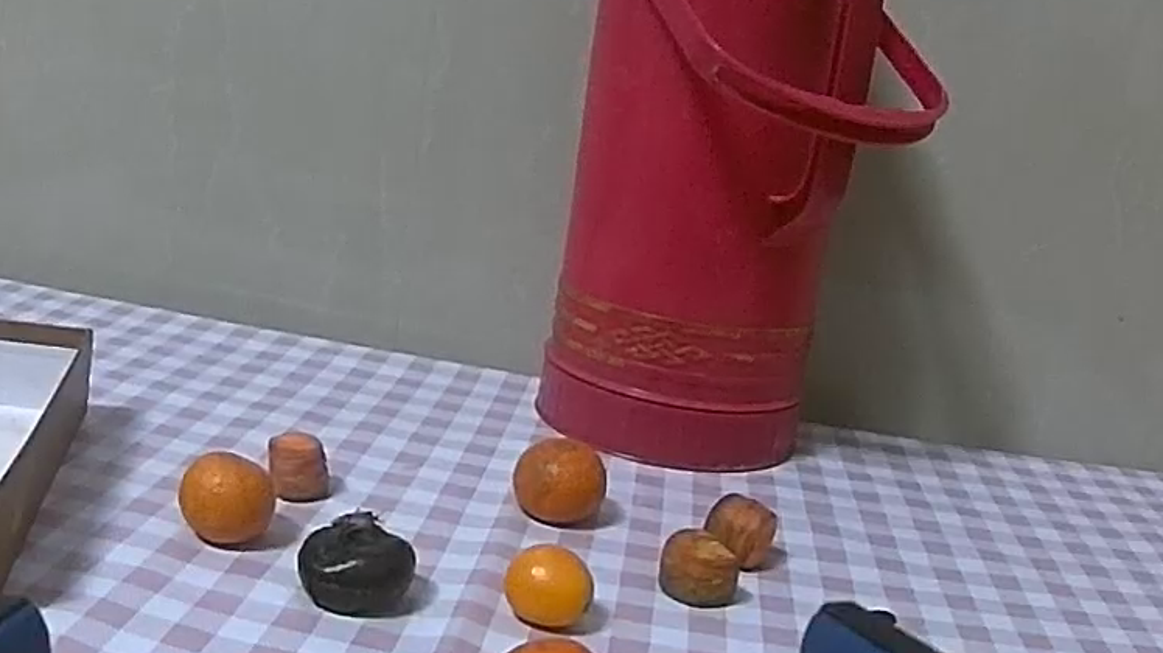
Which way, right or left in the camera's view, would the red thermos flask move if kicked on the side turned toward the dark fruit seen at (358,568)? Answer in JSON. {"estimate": "right"}
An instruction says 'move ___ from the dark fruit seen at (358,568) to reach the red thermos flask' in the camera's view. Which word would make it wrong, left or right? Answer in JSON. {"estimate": "left"}
